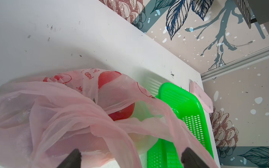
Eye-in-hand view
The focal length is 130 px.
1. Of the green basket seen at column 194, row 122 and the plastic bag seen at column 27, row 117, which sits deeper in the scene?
The green basket
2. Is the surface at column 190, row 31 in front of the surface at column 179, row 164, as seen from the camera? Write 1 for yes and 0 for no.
0
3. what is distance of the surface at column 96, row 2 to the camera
48.2cm
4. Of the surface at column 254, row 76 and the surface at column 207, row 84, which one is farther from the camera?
The surface at column 207, row 84
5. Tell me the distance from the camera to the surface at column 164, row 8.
55.0cm
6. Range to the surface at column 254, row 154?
64.7cm
